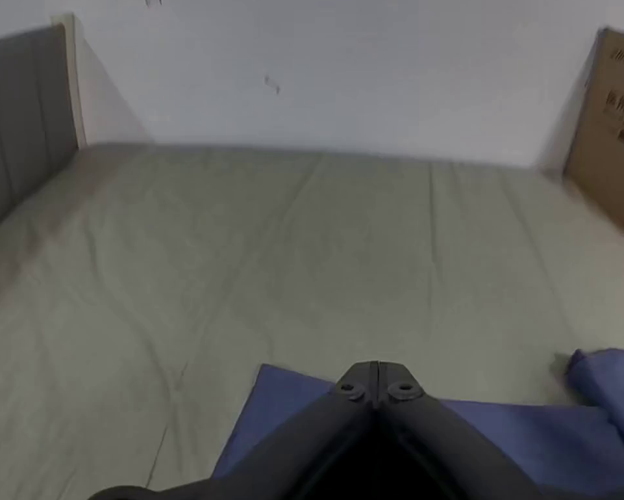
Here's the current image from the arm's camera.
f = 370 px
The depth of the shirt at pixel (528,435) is 32.4 cm.
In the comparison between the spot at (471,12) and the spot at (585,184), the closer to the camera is the spot at (471,12).
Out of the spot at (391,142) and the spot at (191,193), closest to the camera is the spot at (191,193).
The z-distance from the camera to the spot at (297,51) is 83.4 cm.
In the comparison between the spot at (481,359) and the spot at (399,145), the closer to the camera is the spot at (481,359).
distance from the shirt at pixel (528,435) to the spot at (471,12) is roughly 93.1 cm
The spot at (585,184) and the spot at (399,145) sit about 58.6 cm from each other.
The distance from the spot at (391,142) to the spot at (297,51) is 35.4 cm.
